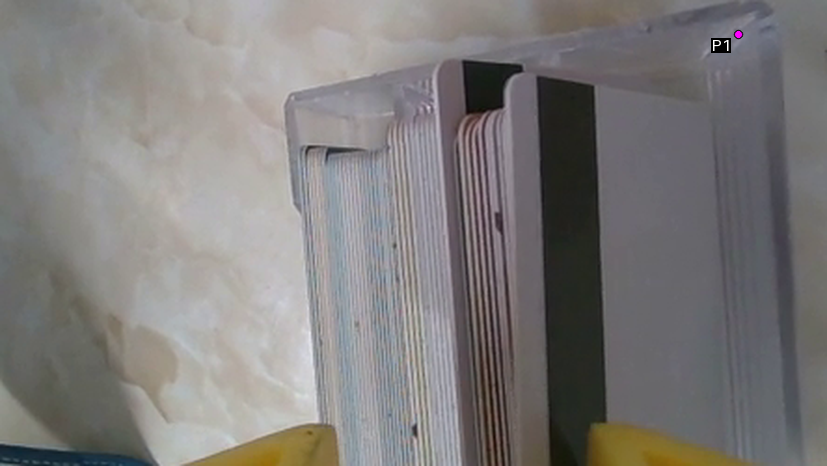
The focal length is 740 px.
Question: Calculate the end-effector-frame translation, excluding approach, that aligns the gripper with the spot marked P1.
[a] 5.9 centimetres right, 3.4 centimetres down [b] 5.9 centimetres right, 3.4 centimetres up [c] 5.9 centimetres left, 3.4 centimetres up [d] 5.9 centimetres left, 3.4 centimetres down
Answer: b

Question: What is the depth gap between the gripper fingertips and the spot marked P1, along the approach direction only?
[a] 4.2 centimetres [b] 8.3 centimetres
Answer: b

